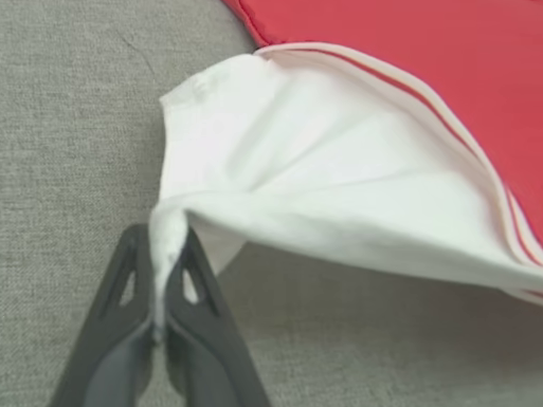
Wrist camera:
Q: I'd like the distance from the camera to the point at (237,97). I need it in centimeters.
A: 18.1 centimeters
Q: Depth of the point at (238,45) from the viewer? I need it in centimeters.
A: 25.3 centimeters
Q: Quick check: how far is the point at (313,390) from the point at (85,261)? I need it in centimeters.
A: 7.7 centimeters
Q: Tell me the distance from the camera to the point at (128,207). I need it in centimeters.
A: 16.8 centimeters
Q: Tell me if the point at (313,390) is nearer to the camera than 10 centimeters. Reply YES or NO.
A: NO
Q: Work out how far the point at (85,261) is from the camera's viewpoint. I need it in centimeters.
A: 15.0 centimeters
